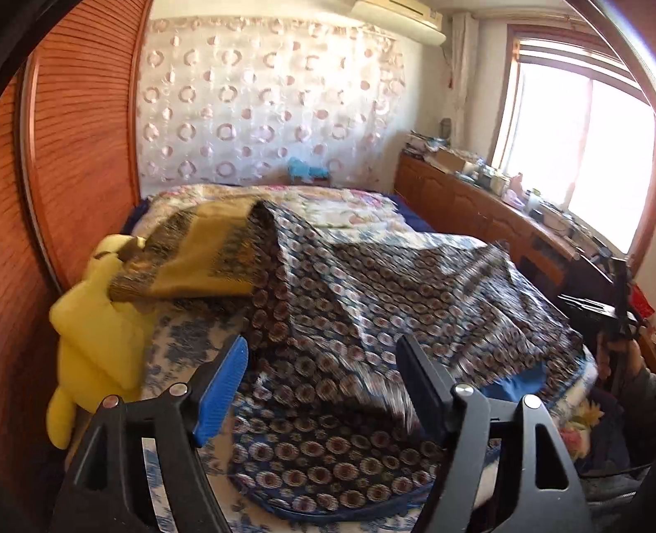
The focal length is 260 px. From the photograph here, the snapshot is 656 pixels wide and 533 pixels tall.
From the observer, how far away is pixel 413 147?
2175mm

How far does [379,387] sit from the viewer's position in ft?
0.668

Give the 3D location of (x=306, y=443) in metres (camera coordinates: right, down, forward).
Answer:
(-0.015, 0.132, 0.159)

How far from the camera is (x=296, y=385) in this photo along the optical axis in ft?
0.634

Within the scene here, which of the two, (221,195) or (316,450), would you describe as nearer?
(316,450)

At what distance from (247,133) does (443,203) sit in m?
1.674

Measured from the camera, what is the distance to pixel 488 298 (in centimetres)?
33.7

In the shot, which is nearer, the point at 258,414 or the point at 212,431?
the point at 212,431

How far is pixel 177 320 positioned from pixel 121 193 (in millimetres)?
978

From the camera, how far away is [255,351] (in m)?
0.209

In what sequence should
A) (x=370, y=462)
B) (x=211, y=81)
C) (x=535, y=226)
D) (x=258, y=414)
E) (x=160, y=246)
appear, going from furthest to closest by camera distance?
(x=211, y=81) > (x=535, y=226) > (x=160, y=246) > (x=258, y=414) > (x=370, y=462)

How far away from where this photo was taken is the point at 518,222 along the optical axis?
50.58 inches

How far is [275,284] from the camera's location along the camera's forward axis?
0.246 metres

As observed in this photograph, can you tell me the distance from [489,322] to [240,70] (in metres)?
2.180

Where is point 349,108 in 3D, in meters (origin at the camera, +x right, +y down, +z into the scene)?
(0.198, -1.366, 1.910)

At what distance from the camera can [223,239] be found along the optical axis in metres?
0.284

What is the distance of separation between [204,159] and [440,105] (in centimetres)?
230.9

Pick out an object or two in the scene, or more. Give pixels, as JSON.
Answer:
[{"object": "bright window", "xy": [584, 154]}, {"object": "yellow plush toy", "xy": [96, 328]}]
